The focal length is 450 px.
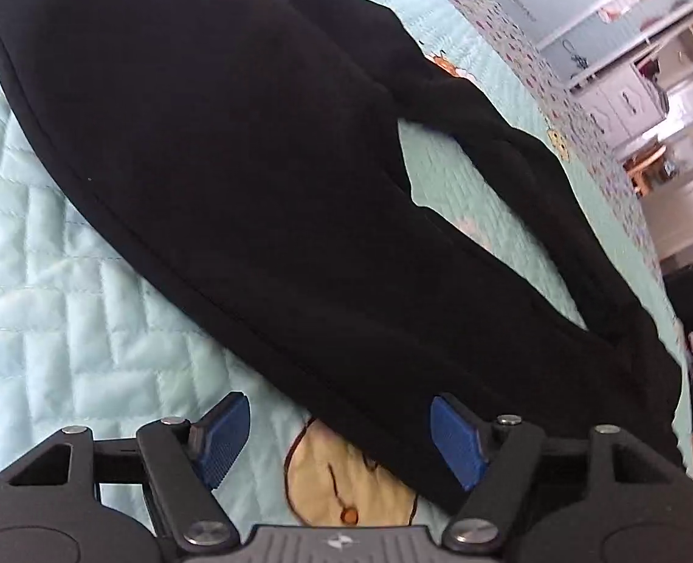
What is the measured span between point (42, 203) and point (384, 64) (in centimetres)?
27.7

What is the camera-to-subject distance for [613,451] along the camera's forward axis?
7.3cm

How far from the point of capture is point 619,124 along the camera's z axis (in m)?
1.99

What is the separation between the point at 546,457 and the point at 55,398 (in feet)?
0.47

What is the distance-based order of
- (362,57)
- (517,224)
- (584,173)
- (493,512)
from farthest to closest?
(584,173)
(517,224)
(362,57)
(493,512)

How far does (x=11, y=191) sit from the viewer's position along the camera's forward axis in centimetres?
13.7

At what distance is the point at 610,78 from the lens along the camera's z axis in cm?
186.3

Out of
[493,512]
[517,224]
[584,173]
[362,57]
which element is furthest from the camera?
[584,173]

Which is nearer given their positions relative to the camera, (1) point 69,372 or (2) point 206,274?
(1) point 69,372

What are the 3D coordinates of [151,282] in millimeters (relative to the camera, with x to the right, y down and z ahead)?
(-75, 0, 162)

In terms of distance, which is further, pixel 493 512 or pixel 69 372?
pixel 69 372

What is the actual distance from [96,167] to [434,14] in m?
0.58

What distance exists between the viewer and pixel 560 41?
187.8 cm

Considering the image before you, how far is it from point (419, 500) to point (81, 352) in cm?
16.8

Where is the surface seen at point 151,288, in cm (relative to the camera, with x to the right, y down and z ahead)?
(-7.6, 0.2, 16.5)

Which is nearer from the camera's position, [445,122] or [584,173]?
[445,122]

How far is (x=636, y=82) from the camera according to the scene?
1.81 meters

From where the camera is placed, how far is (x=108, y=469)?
3.10 inches

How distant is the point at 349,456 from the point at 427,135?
27.5 centimetres

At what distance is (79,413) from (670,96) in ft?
9.43

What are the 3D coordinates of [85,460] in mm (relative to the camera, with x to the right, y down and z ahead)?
(-50, 34, 72)

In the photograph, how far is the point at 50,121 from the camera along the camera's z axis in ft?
0.50

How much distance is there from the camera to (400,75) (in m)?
0.34
